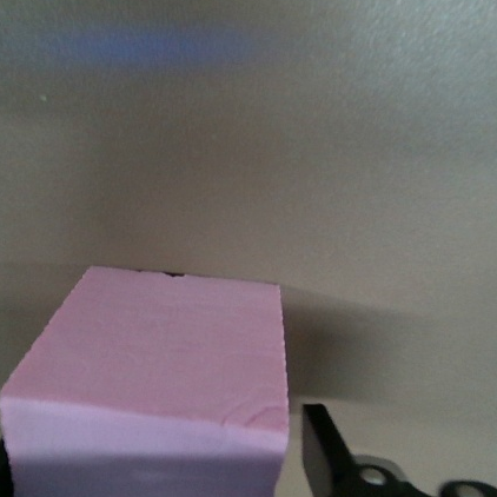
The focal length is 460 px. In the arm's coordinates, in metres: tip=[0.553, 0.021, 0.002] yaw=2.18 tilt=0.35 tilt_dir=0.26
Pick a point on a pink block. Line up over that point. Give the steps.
Pink block: pixel (143, 408)
Where the gripper would land: (182, 394)
Error right in the image ≈ 0.002 m
Error up in the image ≈ 0.049 m, after correcting for the viewing angle (in raw pixels, the point is below the landing spot)
Image right, in the arm's axes = (cos(yaw), sin(yaw)) = (cos(2.18), sin(2.18)) = (-0.572, 0.820)
Image up, in the arm's axes = (-sin(yaw), cos(yaw)) = (-0.820, -0.572)
Move = error right × image right + error up × image up = 0.002 × (-0.572, 0.820) + 0.049 × (-0.820, -0.572) = (-0.041, -0.026) m
Target = tip + move = (0.553, 0.021) + (-0.041, -0.026) = (0.512, -0.005) m
Length of the move = √((-0.041)² + (-0.026)²) = 0.049 m
Already lined up (within 0.02 m)? 0.049 ≥ 0.02, so no
